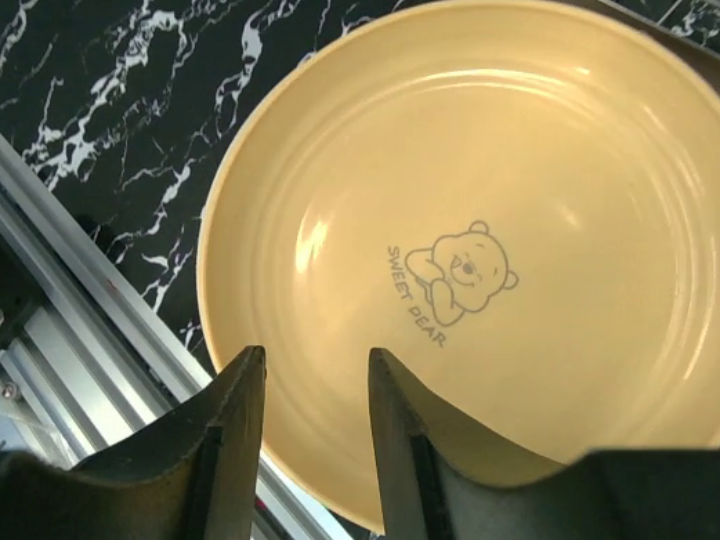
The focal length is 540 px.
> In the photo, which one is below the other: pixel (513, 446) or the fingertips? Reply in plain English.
In the photo, pixel (513, 446) is below the fingertips.
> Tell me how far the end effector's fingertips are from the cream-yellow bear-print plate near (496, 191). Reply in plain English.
Distance from the fingertips to the cream-yellow bear-print plate: 10.9 cm.
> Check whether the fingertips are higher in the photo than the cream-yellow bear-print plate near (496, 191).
No.
